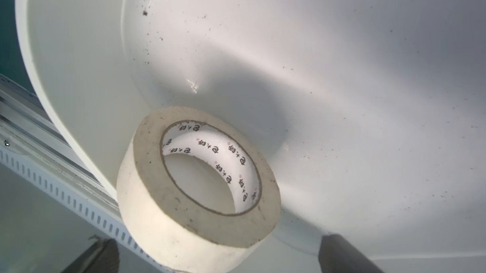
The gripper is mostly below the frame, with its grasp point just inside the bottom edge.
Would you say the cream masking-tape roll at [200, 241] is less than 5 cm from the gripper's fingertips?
yes

